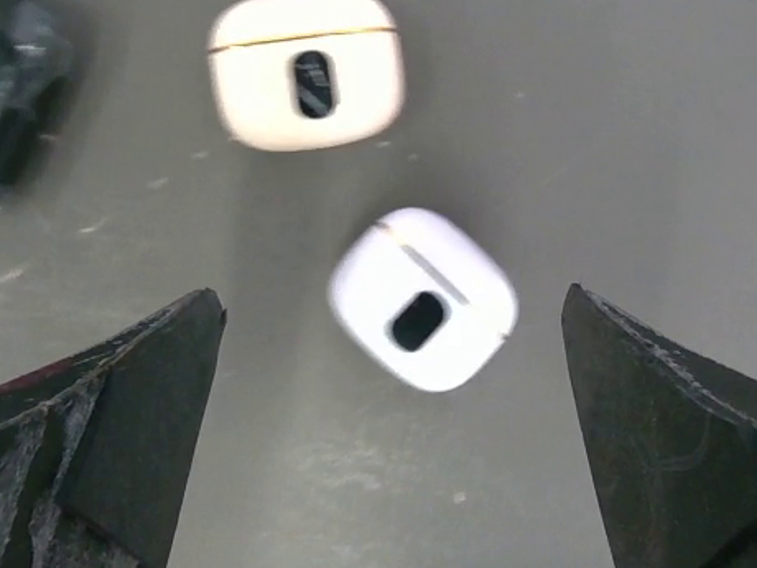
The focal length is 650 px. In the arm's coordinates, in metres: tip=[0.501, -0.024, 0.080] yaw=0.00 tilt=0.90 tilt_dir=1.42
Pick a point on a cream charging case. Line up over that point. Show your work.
Cream charging case: pixel (306, 74)
Where the gripper would land: (369, 291)
Gap right in the image ≈ -0.018 m
Gap up in the image ≈ 0.060 m
Image right, in the arm's axes = (cos(yaw), sin(yaw)) = (cos(0.00), sin(0.00)) = (1.000, 0.000)
Image up, in the arm's axes = (-sin(yaw), cos(yaw)) = (0.000, 1.000)
Move = gap right × image right + gap up × image up = -0.018 × (1.000, 0.000) + 0.060 × (0.000, 1.000) = (-0.018, 0.060) m
Target = tip + move = (0.501, -0.024) + (-0.018, 0.060) = (0.483, 0.036) m
Length of the move = √((-0.018)² + 0.060²) = 0.063 m
Lined up before the move (within 0.02 m)? 0.063 ≥ 0.02, so no
